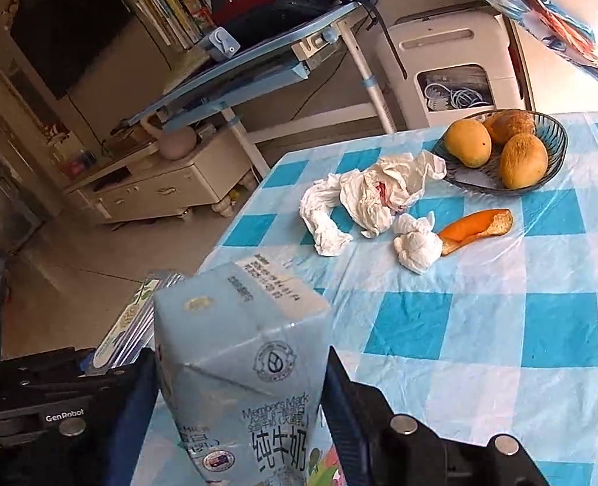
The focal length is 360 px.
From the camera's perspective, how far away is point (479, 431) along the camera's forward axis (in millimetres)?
162

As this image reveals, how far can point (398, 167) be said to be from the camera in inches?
12.98

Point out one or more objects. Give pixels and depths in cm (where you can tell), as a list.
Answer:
- pale blue milk carton (247, 380): 9.1 cm
- orange peel (476, 230): 26.2 cm
- fruit bowl (555, 157)
- small tissue wad (417, 243): 27.2 cm

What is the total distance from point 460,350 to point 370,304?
85 mm

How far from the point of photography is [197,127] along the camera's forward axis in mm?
1491

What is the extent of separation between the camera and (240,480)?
0.101m

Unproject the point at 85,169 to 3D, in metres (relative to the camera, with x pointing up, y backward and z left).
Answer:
(0.539, -2.167, 1.457)

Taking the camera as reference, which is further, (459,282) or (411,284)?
(411,284)

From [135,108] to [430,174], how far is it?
6.539ft

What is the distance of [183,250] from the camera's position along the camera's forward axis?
1.496m

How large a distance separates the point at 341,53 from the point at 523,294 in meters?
1.125

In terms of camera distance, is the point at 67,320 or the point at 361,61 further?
the point at 67,320

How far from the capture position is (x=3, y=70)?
6.919 ft

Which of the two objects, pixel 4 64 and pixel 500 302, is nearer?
pixel 500 302

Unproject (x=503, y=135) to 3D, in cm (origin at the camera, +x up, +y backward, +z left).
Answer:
(10.9, -31.3, -21.1)

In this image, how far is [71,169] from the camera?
7.092 feet

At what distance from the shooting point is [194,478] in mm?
206

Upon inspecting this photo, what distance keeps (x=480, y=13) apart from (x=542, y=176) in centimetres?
68.4
